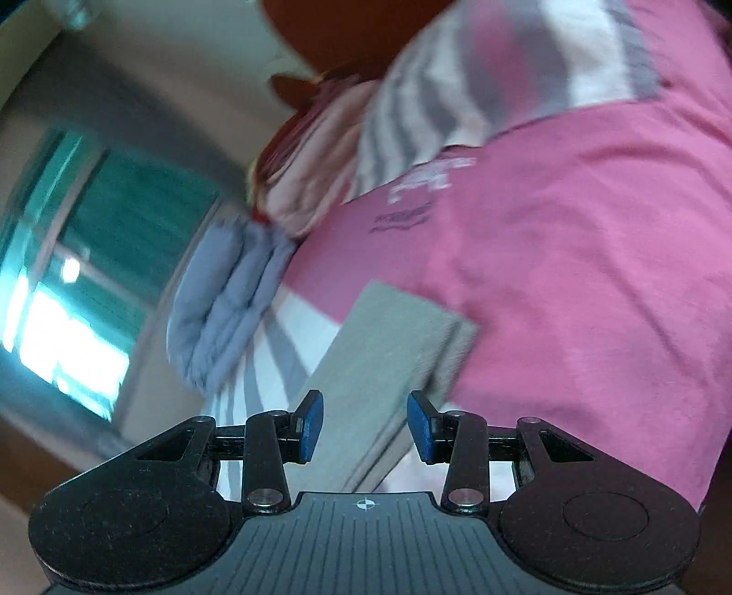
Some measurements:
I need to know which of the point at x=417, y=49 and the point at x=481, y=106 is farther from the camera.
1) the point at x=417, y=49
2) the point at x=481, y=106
1
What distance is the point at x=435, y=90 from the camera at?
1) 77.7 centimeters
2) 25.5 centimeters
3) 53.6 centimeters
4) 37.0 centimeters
4
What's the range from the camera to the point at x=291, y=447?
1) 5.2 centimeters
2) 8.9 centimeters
2
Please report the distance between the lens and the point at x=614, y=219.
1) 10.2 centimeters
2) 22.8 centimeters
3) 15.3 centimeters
3
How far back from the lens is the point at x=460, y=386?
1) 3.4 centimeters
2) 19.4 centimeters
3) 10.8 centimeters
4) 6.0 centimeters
2
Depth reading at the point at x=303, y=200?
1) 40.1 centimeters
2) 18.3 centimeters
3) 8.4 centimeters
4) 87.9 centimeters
4
